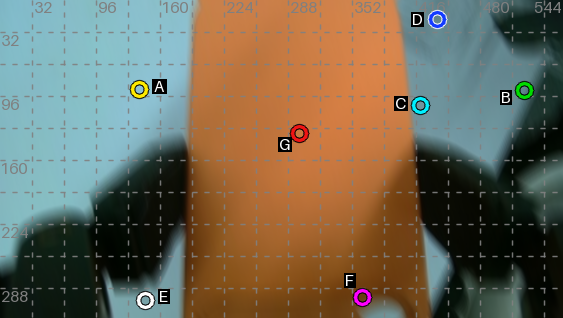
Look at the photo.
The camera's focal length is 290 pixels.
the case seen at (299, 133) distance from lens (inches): 3.5
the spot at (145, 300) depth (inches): 8.1
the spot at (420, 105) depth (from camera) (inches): 9.8
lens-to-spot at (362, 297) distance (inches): 3.1
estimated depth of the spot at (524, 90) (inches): 10.2
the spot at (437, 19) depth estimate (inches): 10.4
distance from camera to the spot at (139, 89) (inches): 9.3
